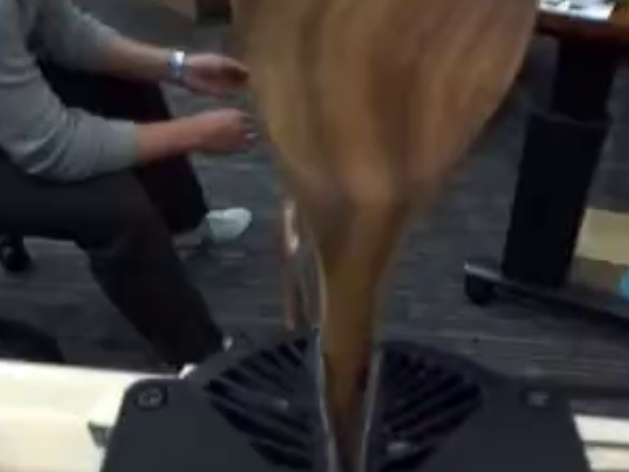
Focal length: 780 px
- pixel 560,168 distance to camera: 151 centimeters
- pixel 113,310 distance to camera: 184 centimeters
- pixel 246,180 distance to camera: 225 centimeters
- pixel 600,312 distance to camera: 169 centimeters
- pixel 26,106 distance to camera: 120 centimeters
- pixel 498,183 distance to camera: 220 centimeters
